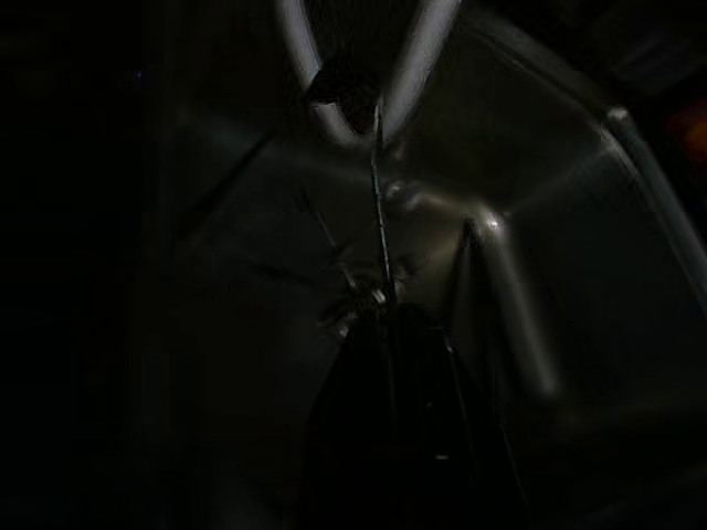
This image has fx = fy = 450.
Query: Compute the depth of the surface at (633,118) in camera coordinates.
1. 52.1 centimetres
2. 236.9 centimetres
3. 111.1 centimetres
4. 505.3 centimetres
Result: 1
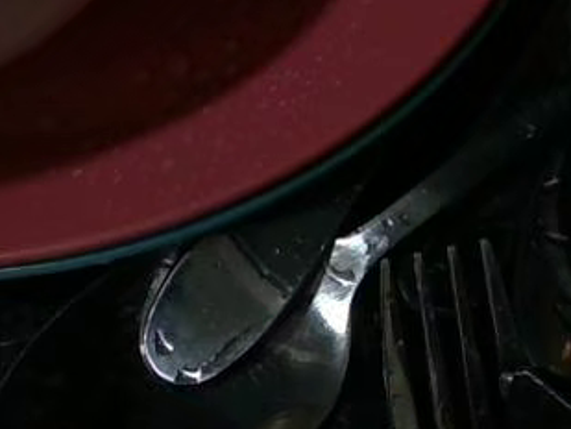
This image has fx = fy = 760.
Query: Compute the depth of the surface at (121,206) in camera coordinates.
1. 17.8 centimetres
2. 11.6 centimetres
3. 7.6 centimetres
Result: 2
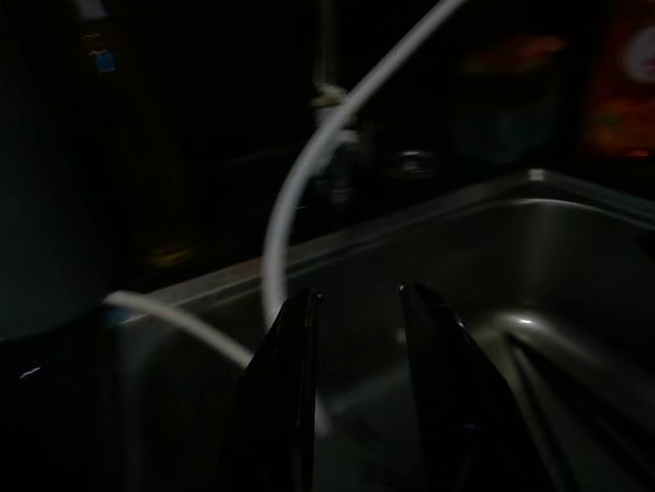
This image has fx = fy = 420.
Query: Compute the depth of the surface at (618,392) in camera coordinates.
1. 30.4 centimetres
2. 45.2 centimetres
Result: 2
